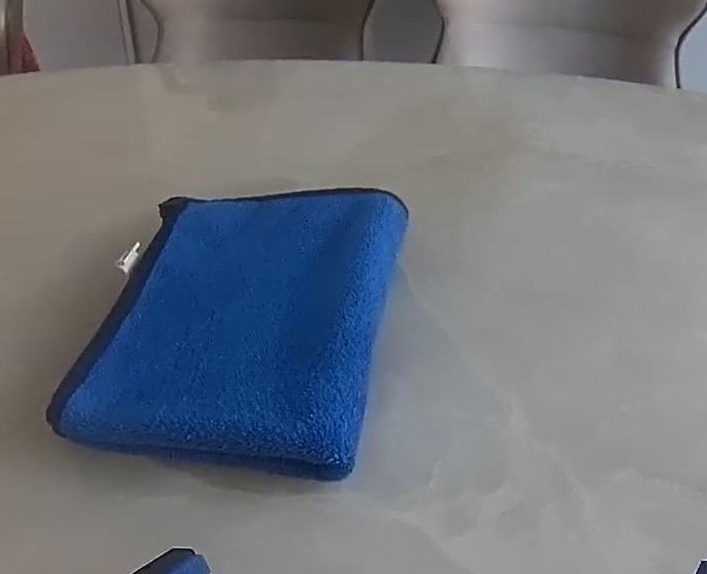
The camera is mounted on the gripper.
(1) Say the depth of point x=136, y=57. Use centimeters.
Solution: 152.9 cm.
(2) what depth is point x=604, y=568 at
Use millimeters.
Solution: 261 mm.
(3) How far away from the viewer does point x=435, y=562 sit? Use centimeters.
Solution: 27.2 cm.
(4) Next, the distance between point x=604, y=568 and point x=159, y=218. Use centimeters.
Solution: 32.2 cm.
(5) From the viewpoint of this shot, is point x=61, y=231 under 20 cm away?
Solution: No.
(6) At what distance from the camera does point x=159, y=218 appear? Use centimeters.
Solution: 45.3 cm.
